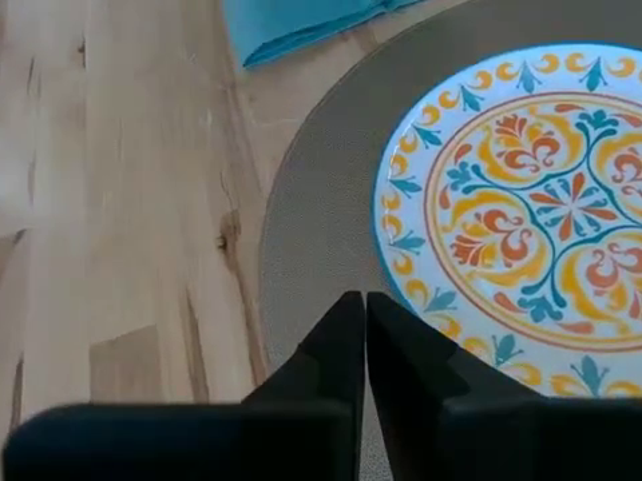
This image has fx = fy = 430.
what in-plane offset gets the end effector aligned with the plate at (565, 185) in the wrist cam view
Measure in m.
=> About 0.116 meters right and 0.003 meters up.
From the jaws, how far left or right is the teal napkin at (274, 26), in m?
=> Best guess: 0.051 meters left.
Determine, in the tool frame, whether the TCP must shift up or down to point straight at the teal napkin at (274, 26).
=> It's up in the gripper's frame.
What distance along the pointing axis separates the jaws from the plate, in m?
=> 0.128 meters more.
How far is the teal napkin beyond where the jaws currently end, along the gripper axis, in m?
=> That'd be 0.276 meters.
